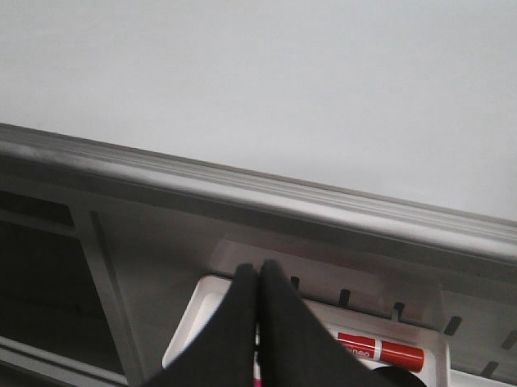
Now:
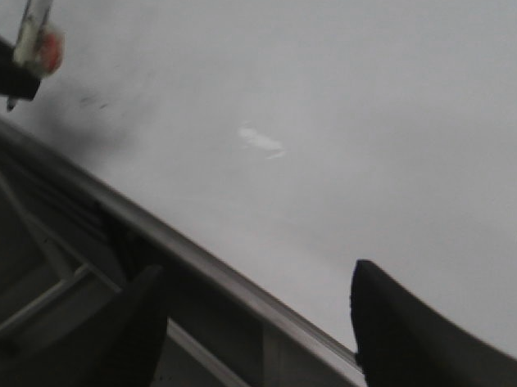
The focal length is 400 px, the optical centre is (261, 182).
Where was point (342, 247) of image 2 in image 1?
[131, 44]
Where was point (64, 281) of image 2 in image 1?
out of view
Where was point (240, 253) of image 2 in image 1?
[12, 101]
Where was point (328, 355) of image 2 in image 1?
[138, 168]
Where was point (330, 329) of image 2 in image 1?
[138, 144]
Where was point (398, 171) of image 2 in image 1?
out of view
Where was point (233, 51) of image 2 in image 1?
out of view
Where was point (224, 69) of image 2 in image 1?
out of view
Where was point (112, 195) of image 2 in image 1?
out of view
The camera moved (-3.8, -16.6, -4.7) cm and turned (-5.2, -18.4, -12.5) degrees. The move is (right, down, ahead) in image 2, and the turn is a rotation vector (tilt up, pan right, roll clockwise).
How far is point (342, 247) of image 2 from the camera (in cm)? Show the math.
Same point in image 1: (131, 44)
Lens distortion: small
Without the rotation = (131, 44) rotated by (5.2, 18.4, 12.5) degrees = (297, -3)
Disparity in y = -3 - 247 = -250 px
Pixels from centre = -3 - 182 = -185 px
Depth = (focal length · move down - pixels from centre · move ahead) / disparity = (400 · (-16.6) - (-185) · (-4.7)) / (-250) = (-6640 - 869.5) / (-250) = -7509.5 / (-250) = 30.0 cm
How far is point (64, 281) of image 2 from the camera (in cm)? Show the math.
Same point in image 1: out of view, so can't triangulate
Depth ≈ 122.5 cm
